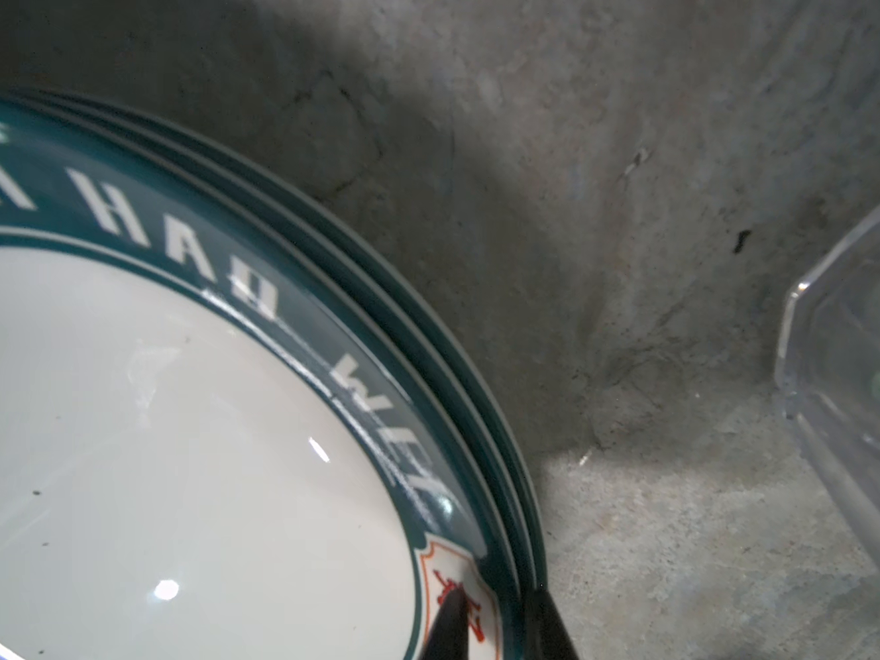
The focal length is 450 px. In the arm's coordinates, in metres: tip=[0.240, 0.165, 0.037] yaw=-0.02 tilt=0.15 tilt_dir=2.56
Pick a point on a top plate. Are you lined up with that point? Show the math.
Top plate: at (163, 476)
Spot straight below the gripper: (488, 613)
Offset right in the picture ≈ -0.081 m
Offset up in the picture ≈ 0.016 m
Picture right, in the arm's axes = (cos(yaw), sin(yaw)) = (cos(-0.02), sin(-0.02)) = (1.000, -0.020)
Picture up, in the arm's axes = (-sin(yaw), cos(yaw)) = (0.020, 1.000)
Move = offset right × picture right + offset up × picture up = -0.081 × (1.000, -0.020) + 0.016 × (0.020, 1.000) = (-0.081, 0.018) m
New position = tip + move = (0.240, 0.165) + (-0.081, 0.018) = (0.159, 0.183) m
Length of the move = √((-0.081)² + 0.018²) = 0.083 m
Lined up (within 0.02 m)? 0.083 ≥ 0.02, so no
